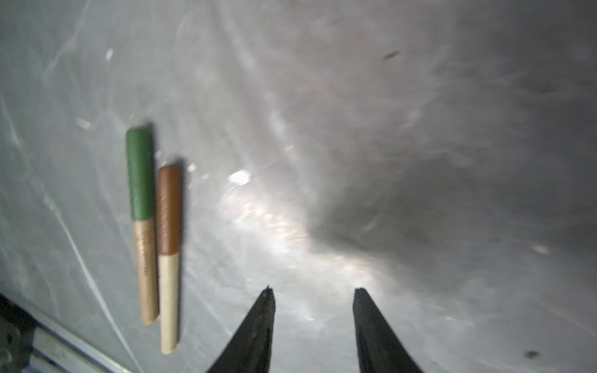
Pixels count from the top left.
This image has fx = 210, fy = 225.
To push the brown-capped pen located at (168, 174) aside, should the gripper travel along the right or left part of the frame?
[A] left [B] right
-> [A]
If the gripper slid straight sideways into the brown-capped pen located at (168, 174), which side of the brown-capped pen located at (168, 174), as the camera sees it, would not take the hit, right or left?
[A] right [B] left
-> [B]
One statement says the green cap located at (140, 159) is right of the image centre; another says it is left. Which should be accepted, the first or the second?
[A] the first [B] the second
-> [B]
